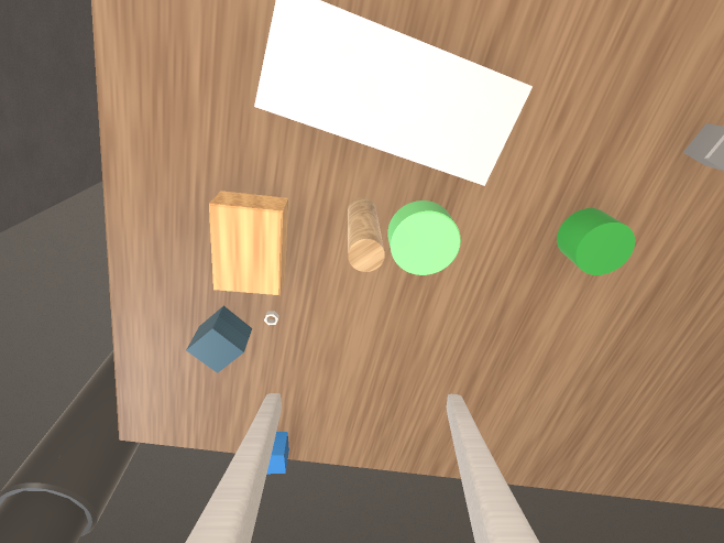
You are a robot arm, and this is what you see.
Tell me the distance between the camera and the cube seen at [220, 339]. 28.6 centimeters.
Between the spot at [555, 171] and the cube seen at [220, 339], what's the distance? 25.9 centimeters.
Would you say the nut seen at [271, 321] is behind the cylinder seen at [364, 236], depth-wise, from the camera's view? Yep.
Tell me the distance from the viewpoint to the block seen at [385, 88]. 20.9 centimeters.
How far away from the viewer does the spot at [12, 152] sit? 62.6 centimeters.
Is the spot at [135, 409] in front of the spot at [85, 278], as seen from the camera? Yep.
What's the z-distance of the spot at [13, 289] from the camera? 113.7 centimeters.
